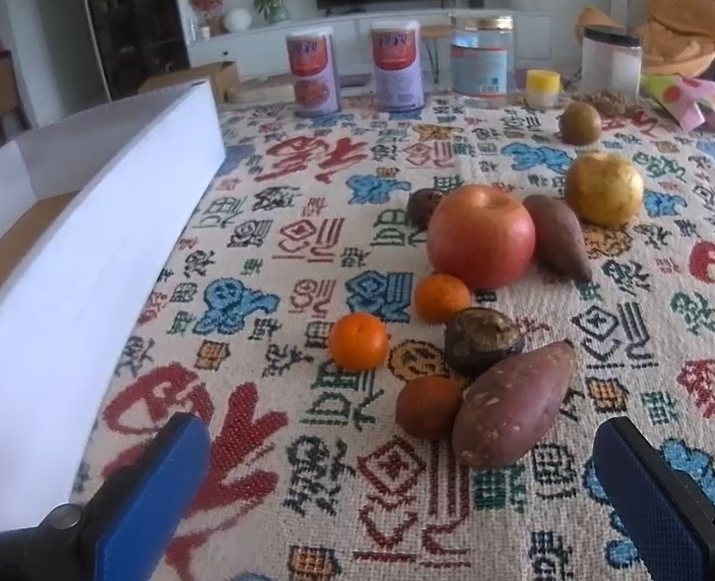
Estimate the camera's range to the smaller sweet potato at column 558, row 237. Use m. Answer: Approximately 0.272 meters
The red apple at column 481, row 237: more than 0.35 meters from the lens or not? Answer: No
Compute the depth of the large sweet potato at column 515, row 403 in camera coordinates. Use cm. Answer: Approximately 17.5 centimeters
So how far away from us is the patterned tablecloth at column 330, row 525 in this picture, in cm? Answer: Approximately 18.2 centimeters
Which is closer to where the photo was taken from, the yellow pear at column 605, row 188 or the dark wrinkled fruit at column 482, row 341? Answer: The dark wrinkled fruit
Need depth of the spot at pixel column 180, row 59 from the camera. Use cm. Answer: Approximately 281.8 centimeters
